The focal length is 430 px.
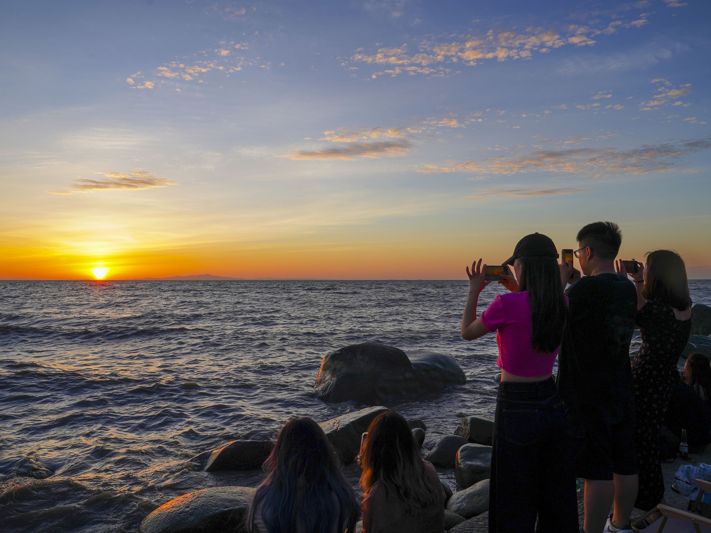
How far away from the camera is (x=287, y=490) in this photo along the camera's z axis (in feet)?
8.68

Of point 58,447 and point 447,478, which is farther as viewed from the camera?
point 58,447

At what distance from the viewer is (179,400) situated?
35.6 ft

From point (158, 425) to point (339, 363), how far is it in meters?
4.40

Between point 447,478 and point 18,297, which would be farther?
point 18,297

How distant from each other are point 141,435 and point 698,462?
9049 mm

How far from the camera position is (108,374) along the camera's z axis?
13.7 metres

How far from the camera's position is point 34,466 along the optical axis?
6912mm

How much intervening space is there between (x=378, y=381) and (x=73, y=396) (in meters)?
7.97

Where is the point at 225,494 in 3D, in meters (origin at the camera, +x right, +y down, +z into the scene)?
(-1.52, 2.67, 4.99)

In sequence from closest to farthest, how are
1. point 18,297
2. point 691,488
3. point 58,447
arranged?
point 691,488 → point 58,447 → point 18,297

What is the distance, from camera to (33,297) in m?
58.0

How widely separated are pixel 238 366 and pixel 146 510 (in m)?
9.29

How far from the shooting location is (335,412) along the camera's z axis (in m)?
9.90

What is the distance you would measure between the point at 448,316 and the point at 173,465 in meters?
26.0

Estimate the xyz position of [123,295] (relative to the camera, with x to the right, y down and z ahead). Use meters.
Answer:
(-38.83, 4.90, 71.60)

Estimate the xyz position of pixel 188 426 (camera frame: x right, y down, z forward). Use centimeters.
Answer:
(-352, 339, 904)

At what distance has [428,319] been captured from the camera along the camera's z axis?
96.1 feet

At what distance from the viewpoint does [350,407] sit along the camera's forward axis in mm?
10151

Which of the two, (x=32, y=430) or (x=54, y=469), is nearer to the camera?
(x=54, y=469)

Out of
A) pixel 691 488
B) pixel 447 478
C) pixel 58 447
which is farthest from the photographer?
pixel 58 447

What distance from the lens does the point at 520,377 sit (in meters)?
2.59

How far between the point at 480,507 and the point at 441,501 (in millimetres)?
2494
